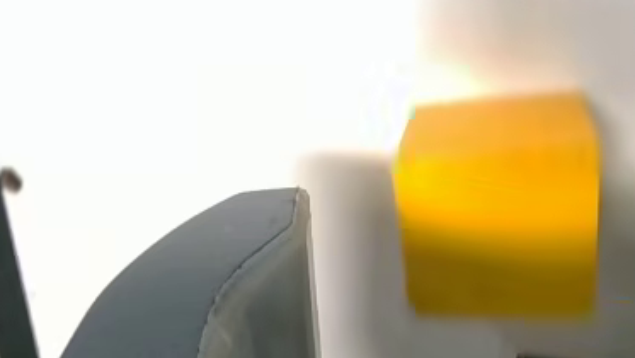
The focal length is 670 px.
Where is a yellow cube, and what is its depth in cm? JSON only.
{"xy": [494, 174], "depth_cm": 13.4}
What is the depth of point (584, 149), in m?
0.131
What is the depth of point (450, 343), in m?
0.204
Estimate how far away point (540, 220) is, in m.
0.135
